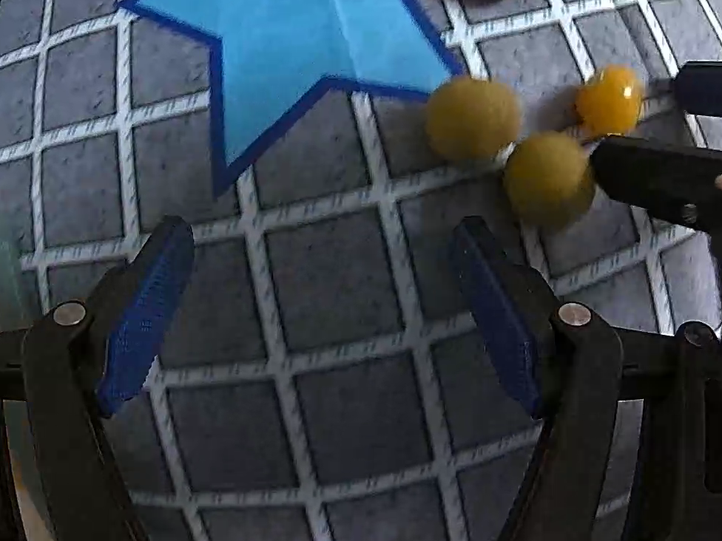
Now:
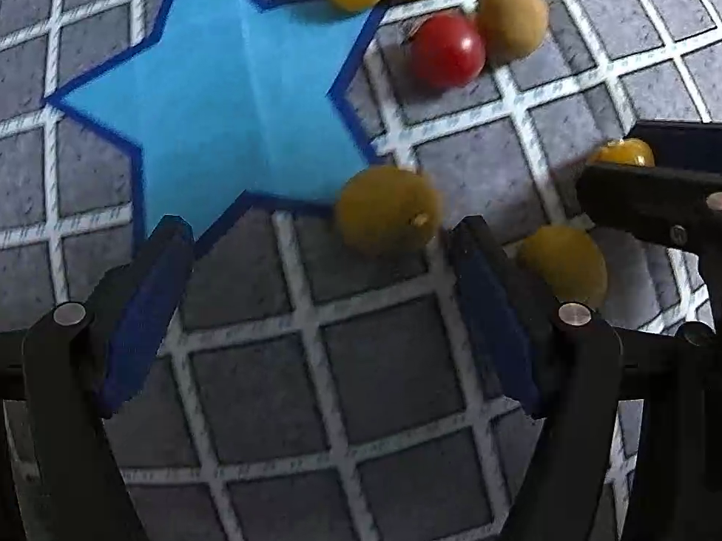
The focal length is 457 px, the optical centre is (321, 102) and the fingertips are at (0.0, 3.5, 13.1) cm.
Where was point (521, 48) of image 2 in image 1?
out of view
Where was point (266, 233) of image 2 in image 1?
[345, 113]
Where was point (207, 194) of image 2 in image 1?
[286, 79]
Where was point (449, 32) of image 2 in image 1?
out of view
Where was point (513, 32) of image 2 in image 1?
out of view
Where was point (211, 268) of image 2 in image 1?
[290, 147]
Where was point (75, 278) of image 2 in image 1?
[146, 164]
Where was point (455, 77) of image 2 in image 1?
out of view
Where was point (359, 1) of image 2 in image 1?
out of view
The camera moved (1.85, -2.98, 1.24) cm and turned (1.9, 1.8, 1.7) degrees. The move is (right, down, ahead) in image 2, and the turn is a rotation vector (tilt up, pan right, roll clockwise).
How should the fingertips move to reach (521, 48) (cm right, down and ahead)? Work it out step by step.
Same point in image 1: out of view, so can't triangulate
Depth by eye: about 12.8 cm
Right of the camera: about 6.0 cm
Down from the camera: about -1.6 cm
Offset = (right, down, depth) - fingertips = (6.0, -1.6, 12.8) - (0.0, 3.5, 13.1) = (6.0, -5.1, -0.3) cm
If I closed now, would that point be between the fingertips? no
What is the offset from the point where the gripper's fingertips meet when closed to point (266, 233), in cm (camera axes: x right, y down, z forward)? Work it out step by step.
Same point in image 1: (345, 113)
Lens distortion: small
Corrected for the turn = (345, 113) rotated by (-1.9, -1.8, -1.7) degrees = (331, 128)
Disparity in y = 128 - 233 = -105 px
Pixels from centre = 128 - 102 = 26 px
Depth = (focal length * move down - pixels from centre * move ahead) / disparity = (457 * (-2.98) - 26 * 1.24) / (-105) = (-1361.86 - 32.24) / (-105) = -1394.1 / (-105) = 13.3 cm
Right of the camera = (x - centre x) * depth / focal length = (266 - 321) * 13.3 / 457 = -1.6 cm
Down from the camera = (y - centre y) * depth / focal length = (233 - 102) * 13.3 / 457 = 3.8 cm
Offset = (right, down, depth) - fingertips = (-1.6, 3.8, 13.3) - (0.0, 3.5, 13.1) = (-1.6, 0.3, 0.2) cm
If I closed now, would that point be between the fingertips? yes
